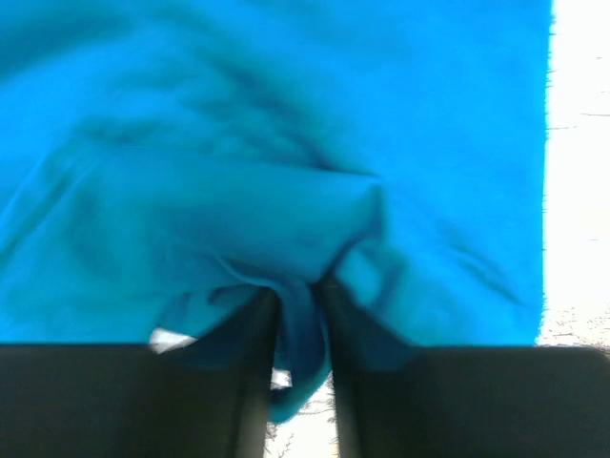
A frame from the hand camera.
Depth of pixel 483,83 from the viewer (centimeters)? That's 12.2 centimeters.
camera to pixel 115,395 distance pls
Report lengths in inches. Maybe 1.2 inches.
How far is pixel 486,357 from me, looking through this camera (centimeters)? The camera is 3.3 centimeters from pixel 486,357.
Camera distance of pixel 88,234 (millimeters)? It's roughly 128 millimeters from the lens.
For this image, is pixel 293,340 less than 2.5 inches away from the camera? No.
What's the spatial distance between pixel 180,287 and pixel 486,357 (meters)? That's roughly 0.117 meters.
